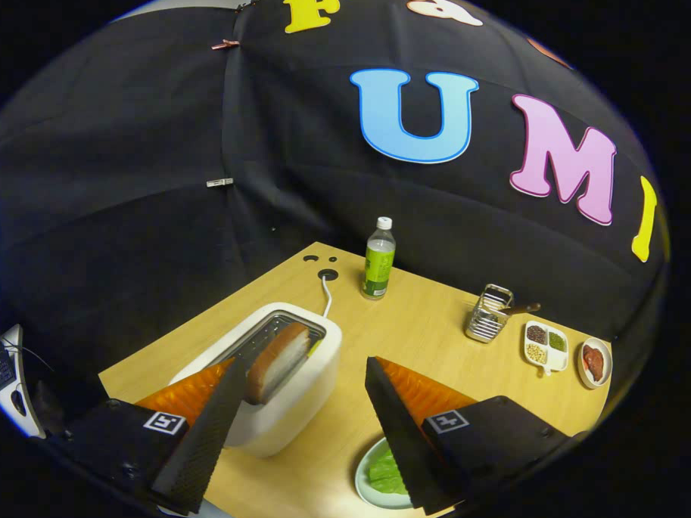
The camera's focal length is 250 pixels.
Input: The surface at (309,181) is how far from the camera?
A) 500 millimeters
B) 761 millimeters
Output: B)
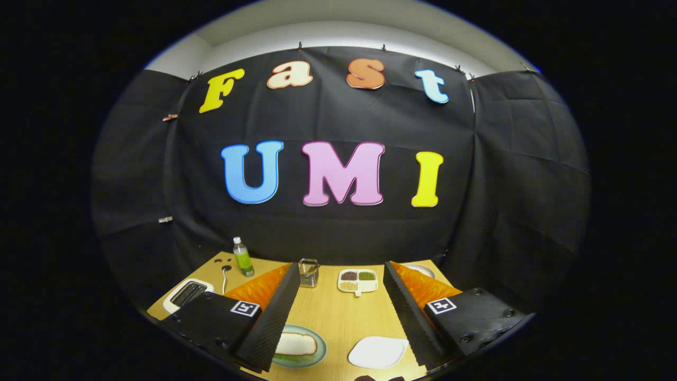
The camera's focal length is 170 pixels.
Input: The wooden table seen at (333,317) is how far from the camera?
A) 433 millimeters
B) 1714 millimeters
C) 1083 millimeters
D) 684 millimeters
Output: A)
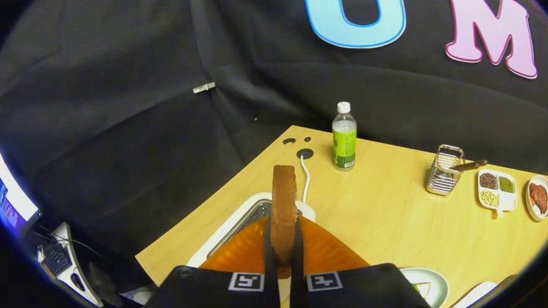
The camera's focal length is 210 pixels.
Input: The surface at (281,31) is how far from the camera?
A) 1106 millimeters
B) 584 millimeters
Output: B)
